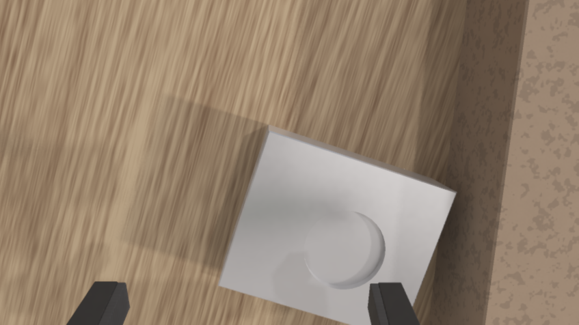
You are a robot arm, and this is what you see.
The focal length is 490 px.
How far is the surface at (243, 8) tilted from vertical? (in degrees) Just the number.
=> 90
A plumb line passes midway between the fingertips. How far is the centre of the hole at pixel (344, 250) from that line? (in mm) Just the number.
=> 39
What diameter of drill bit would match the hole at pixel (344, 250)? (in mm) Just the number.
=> 35
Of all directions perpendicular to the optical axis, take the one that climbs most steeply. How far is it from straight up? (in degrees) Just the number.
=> 81
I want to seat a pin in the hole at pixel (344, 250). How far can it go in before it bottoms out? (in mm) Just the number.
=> 4
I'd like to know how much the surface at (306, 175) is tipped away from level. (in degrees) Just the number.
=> 0
